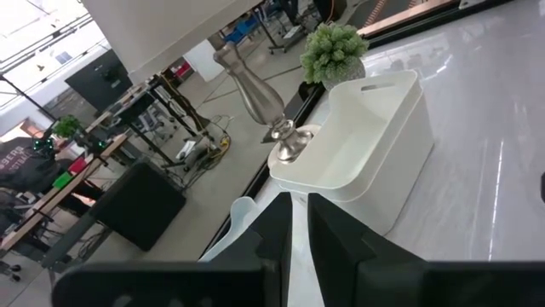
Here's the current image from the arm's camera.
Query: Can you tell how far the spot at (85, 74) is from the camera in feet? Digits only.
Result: 8.9
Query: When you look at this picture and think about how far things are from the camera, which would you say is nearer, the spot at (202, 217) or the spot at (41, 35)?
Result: spot at (202, 217)
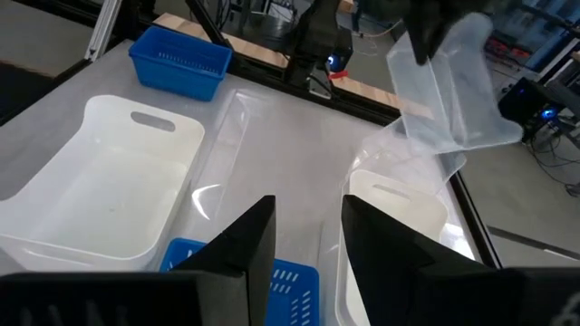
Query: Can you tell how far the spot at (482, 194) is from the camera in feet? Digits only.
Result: 6.8
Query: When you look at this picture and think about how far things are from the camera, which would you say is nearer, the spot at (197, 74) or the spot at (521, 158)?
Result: spot at (197, 74)
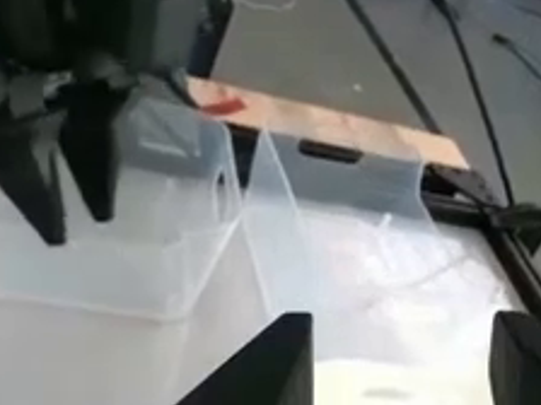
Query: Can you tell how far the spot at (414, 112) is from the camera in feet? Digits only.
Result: 9.8
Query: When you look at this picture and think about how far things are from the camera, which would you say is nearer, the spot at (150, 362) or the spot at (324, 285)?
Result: spot at (150, 362)
